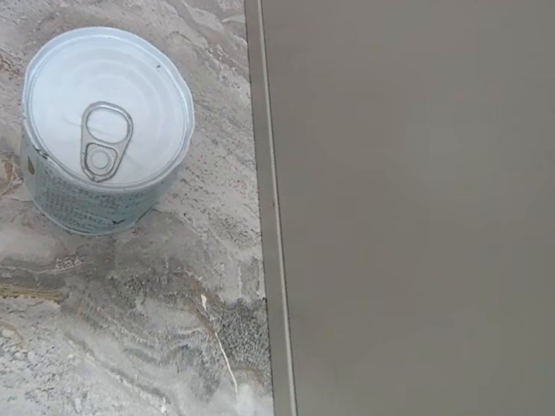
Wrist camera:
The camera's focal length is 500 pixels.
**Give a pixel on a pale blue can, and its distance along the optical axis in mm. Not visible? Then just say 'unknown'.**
x=104, y=132, 207 millimetres

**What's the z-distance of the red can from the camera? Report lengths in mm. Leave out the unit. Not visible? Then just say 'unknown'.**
unknown

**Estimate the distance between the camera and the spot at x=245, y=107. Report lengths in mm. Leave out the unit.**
318

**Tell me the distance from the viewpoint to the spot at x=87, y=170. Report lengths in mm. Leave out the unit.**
199

